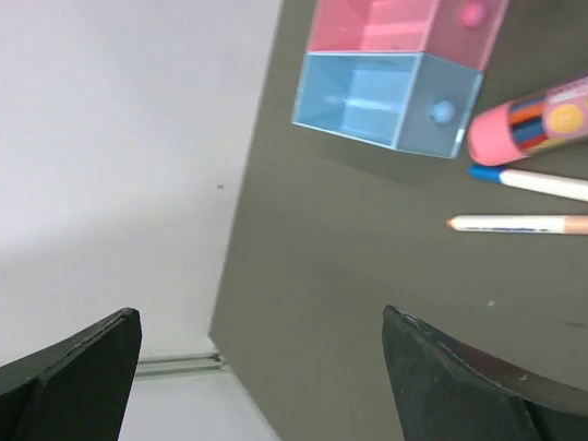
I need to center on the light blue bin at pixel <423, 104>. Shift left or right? right
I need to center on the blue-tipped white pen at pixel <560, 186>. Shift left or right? right
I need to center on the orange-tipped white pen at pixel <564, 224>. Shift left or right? right
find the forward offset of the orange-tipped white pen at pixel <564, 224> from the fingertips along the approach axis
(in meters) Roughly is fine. 0.13 m
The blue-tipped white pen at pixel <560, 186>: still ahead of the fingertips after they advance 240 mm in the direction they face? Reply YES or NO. NO
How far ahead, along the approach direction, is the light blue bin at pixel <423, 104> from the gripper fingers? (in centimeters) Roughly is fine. 24 cm
